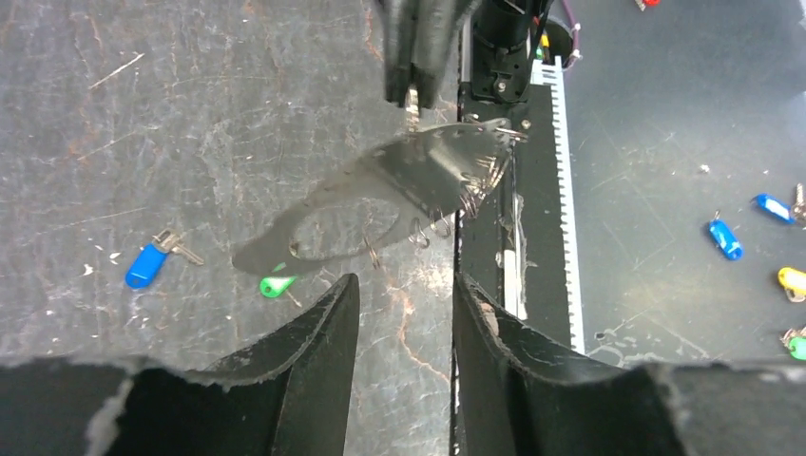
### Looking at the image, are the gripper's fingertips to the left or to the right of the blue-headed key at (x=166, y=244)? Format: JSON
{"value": "right"}

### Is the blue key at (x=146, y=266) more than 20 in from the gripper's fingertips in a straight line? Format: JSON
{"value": false}

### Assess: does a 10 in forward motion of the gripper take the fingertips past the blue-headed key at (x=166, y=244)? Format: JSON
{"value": true}

